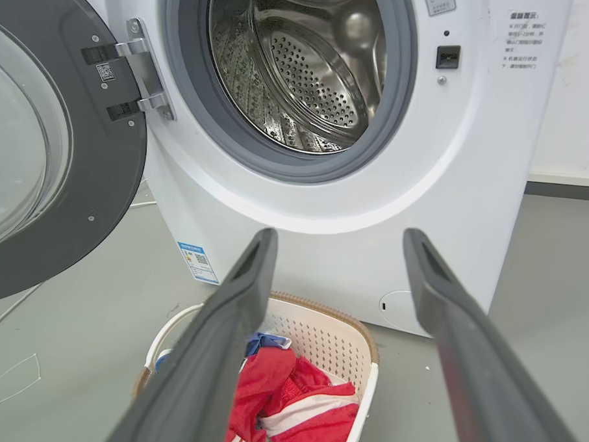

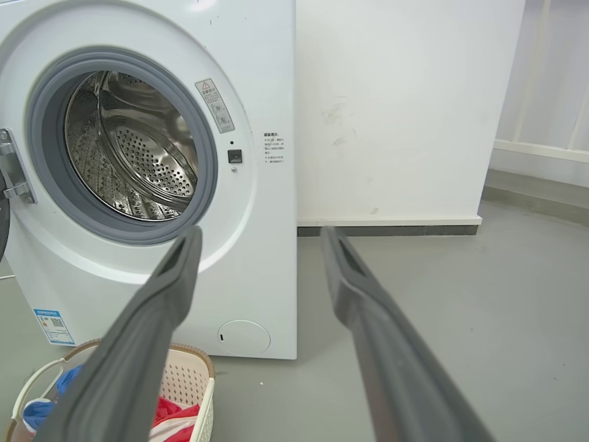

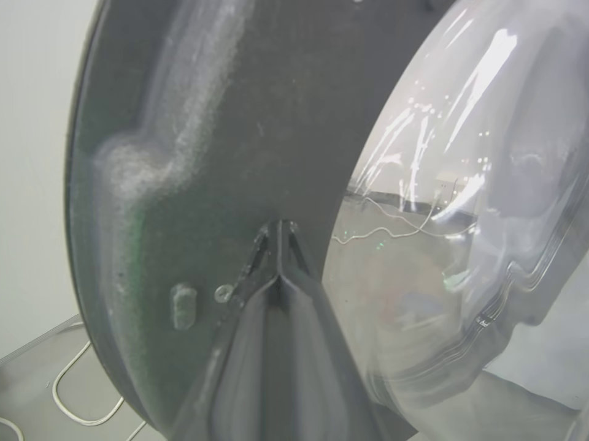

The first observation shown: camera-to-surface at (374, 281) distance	52.3 cm.
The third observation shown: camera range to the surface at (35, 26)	40.9 cm.
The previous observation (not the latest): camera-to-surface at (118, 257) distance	57.6 cm.
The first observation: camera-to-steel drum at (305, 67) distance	77.7 cm.
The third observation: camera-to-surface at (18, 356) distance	60.3 cm.
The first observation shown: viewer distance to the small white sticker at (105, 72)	45.1 cm.
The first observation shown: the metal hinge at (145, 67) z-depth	49.1 cm.
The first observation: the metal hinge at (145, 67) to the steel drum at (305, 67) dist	40.2 cm.
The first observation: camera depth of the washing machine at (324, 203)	49.4 cm.
